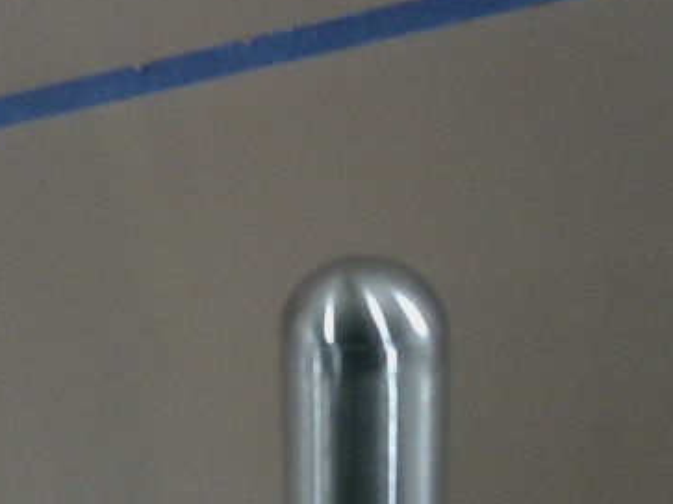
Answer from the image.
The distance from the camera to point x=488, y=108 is 26.4 centimeters.
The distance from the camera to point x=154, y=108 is 27.5 centimeters.
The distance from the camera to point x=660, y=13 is 25.9 centimeters.
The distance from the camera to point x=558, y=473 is 26.3 centimeters.
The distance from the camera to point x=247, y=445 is 27.2 centimeters.
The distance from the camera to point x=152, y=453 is 27.6 centimeters.
